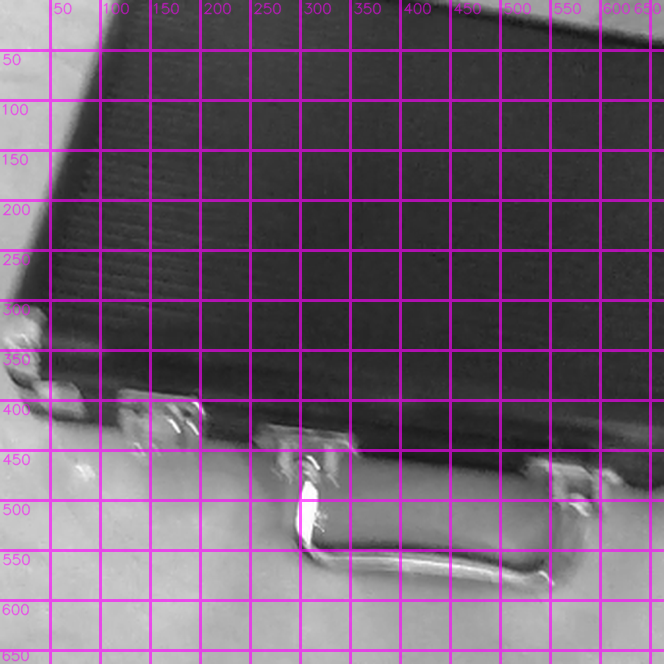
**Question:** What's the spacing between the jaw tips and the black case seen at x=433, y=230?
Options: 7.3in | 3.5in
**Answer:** 7.3in

